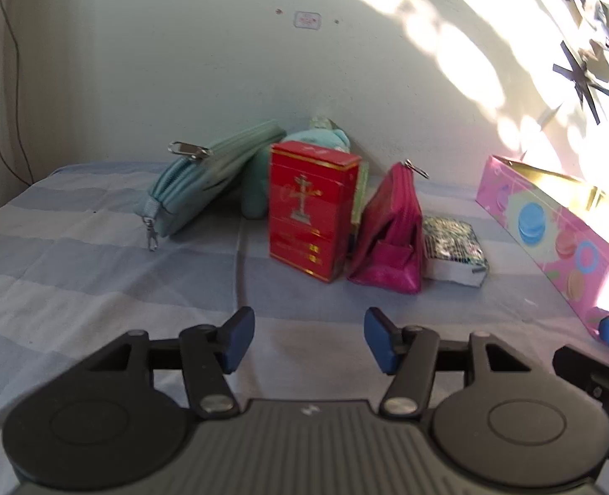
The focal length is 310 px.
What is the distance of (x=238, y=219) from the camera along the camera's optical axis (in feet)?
0.95

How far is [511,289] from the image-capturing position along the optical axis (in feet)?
0.74

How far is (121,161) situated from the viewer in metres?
0.43

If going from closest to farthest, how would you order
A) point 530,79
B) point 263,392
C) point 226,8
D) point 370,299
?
point 263,392 → point 370,299 → point 226,8 → point 530,79

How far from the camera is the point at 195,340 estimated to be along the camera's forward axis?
91 millimetres

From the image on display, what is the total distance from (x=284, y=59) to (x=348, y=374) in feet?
1.26

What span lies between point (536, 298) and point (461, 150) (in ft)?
0.98

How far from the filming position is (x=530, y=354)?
16.6 cm

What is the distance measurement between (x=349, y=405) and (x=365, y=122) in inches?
16.59

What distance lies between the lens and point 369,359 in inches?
6.61

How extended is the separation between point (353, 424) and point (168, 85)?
0.47m

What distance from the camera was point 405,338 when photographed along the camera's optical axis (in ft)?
0.33

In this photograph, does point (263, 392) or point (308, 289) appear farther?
point (308, 289)

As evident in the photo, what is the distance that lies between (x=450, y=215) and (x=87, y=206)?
1.406 feet

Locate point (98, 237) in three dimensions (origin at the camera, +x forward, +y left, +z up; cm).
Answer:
(24.6, 19.3, 0.9)

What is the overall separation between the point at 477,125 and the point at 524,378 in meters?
0.47

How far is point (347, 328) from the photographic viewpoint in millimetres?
187

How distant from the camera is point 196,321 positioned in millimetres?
181

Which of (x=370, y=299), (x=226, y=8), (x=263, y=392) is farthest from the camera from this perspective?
(x=226, y=8)

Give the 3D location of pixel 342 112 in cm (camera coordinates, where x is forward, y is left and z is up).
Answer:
(40.8, -5.2, 18.9)

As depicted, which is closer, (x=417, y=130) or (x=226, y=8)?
(x=226, y=8)

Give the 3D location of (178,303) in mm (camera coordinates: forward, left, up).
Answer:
(192, 83, -37)

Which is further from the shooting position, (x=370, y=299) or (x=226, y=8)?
(x=226, y=8)
